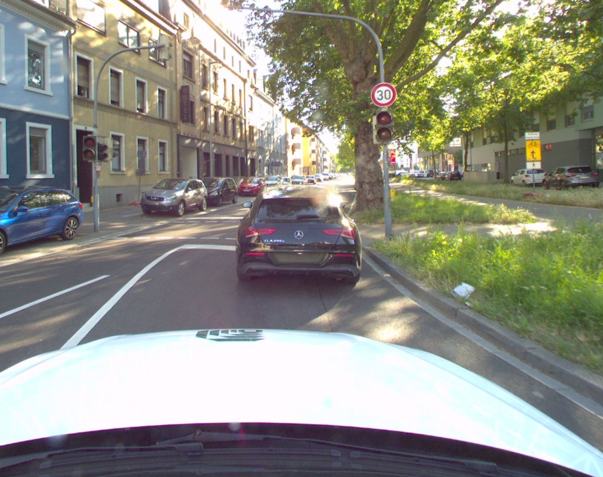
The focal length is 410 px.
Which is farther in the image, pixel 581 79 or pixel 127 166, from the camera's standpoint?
pixel 581 79

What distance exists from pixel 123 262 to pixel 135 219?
8.19 metres

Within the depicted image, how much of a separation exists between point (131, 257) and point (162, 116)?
19.0 metres

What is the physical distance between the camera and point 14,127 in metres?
12.8

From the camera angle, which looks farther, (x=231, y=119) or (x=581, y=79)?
(x=231, y=119)

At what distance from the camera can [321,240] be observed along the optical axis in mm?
5367

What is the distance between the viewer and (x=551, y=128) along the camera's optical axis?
151 ft

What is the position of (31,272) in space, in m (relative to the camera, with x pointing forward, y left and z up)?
(6.80, 4.91, -0.66)

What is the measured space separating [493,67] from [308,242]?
15521 mm

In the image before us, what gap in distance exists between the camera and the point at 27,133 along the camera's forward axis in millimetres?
13348

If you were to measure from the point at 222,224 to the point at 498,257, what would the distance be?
29.8 feet

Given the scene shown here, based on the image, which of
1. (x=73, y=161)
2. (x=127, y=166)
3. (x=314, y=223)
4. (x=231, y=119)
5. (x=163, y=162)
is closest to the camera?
(x=314, y=223)

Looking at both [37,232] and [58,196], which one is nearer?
[37,232]

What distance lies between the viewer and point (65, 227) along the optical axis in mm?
10250

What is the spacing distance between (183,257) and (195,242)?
7.22 feet

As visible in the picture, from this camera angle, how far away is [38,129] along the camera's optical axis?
45.9 ft

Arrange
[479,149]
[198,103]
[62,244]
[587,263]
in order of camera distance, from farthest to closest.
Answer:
[479,149]
[198,103]
[62,244]
[587,263]

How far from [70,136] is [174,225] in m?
6.76

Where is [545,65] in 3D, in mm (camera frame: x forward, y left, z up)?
(26186, -14136, 10291)

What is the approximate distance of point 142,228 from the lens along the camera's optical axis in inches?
520

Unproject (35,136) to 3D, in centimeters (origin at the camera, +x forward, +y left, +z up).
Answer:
(1391, 1039, 379)

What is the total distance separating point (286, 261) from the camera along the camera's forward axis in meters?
5.31

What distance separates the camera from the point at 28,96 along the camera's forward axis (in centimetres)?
1318
